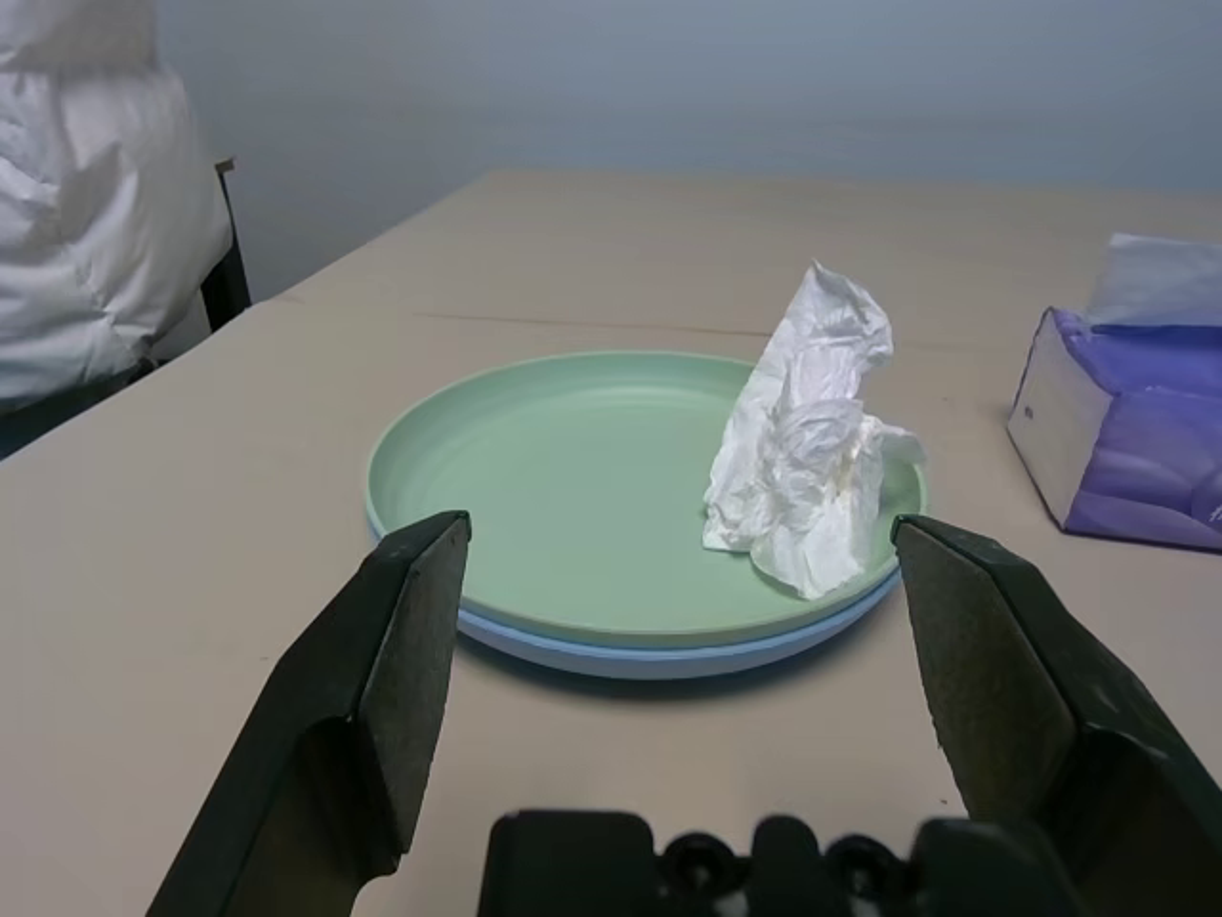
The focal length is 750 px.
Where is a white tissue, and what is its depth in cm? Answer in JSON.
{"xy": [795, 482], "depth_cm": 23.9}
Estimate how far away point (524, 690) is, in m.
0.21
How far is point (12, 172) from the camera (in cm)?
39.2
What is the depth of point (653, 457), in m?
0.32
